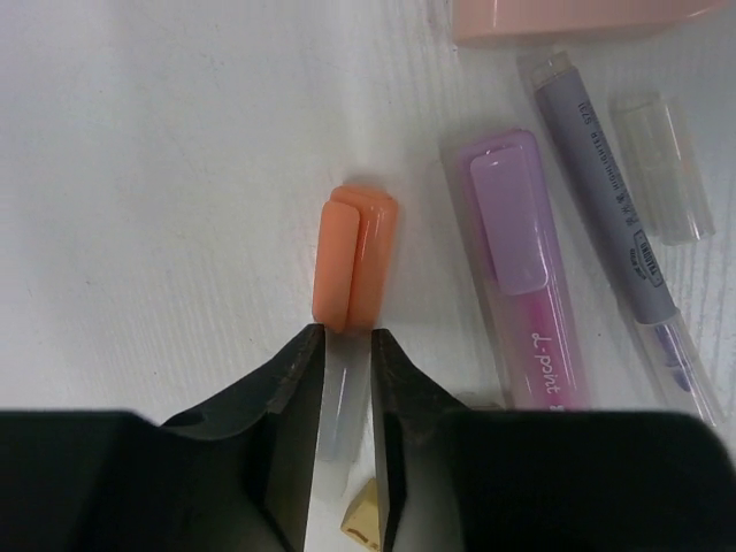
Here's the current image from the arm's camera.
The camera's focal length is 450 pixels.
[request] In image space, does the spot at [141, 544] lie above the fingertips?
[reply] no
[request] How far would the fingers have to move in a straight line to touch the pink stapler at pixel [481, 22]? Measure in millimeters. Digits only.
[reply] 96
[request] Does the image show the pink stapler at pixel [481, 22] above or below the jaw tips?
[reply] above
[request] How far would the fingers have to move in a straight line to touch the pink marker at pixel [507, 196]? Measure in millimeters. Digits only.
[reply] 66
